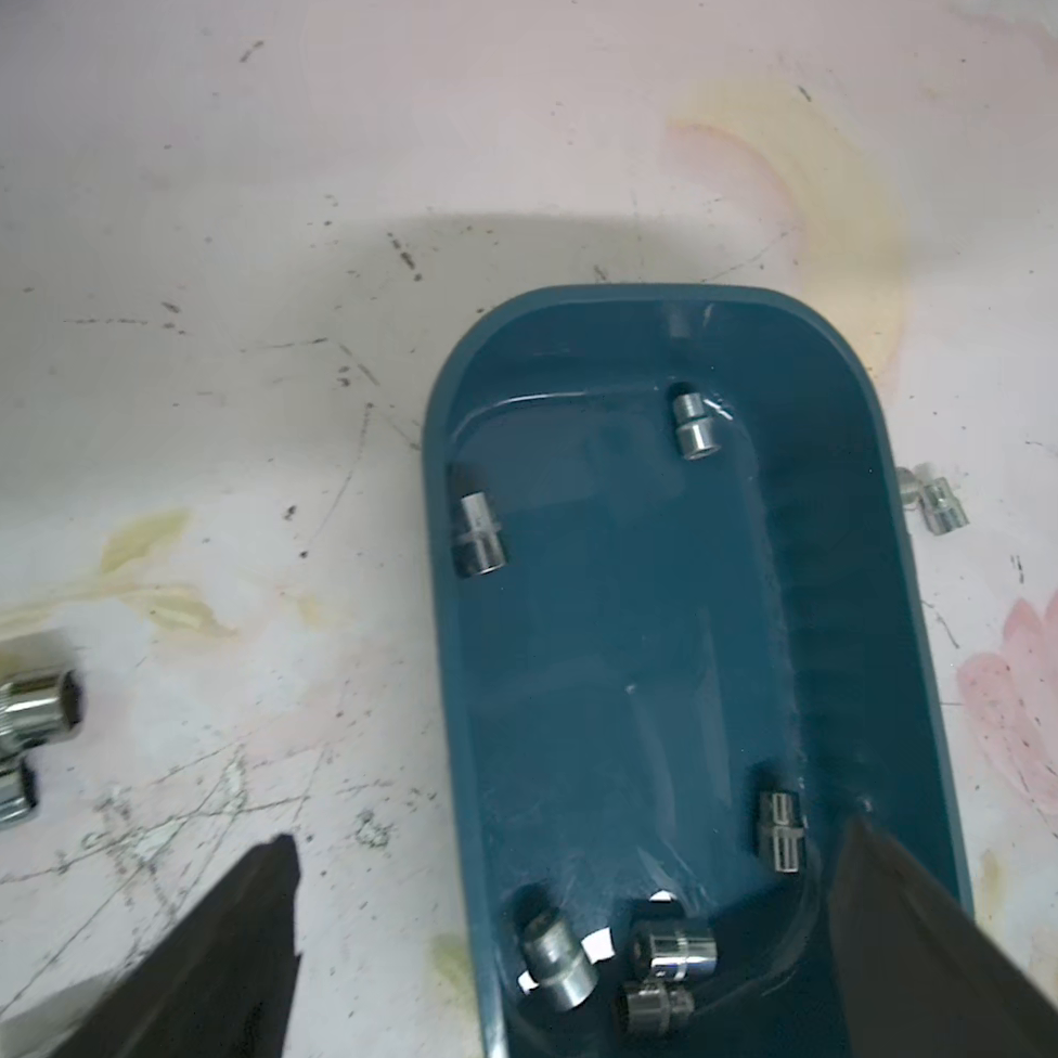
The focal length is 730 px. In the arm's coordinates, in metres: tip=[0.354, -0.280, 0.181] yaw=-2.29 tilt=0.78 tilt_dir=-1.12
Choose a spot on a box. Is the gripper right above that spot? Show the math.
Box: at (907, 692)
Spot straight below the gripper: (392, 748)
Offset right in the picture ≈ 0.168 m
Offset up in the picture ≈ 0.017 m
Picture right, in the arm's axes = (cos(yaw), sin(yaw)) = (cos(-2.29), sin(-2.29)) = (-0.659, -0.752)
Picture up, in the arm's axes = (-sin(yaw), cos(yaw)) = (0.752, -0.659)
Move = offset right * picture right + offset up * picture up = 0.168 * (-0.659, -0.752) + 0.017 * (0.752, -0.659) = (-0.098, -0.138) m
Goal = tip + move = (0.354, -0.280) + (-0.098, -0.138) = (0.256, -0.418) m
Length of the move = sqrt((-0.098)^2 + (-0.138)^2) = 0.169 m
Lined up (within 0.02 m)? 0.169 >= 0.02, so no
